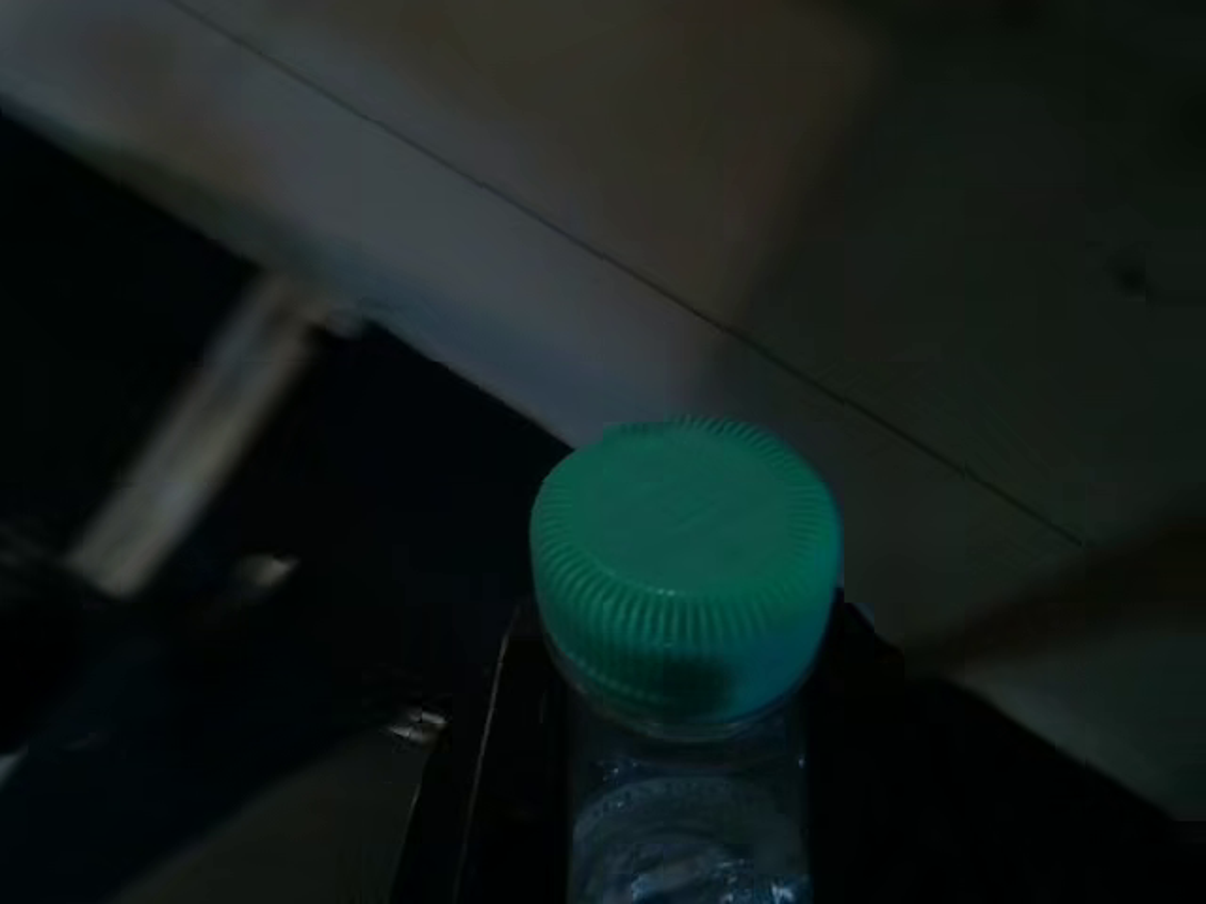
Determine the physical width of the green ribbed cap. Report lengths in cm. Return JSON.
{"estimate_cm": 2.7}
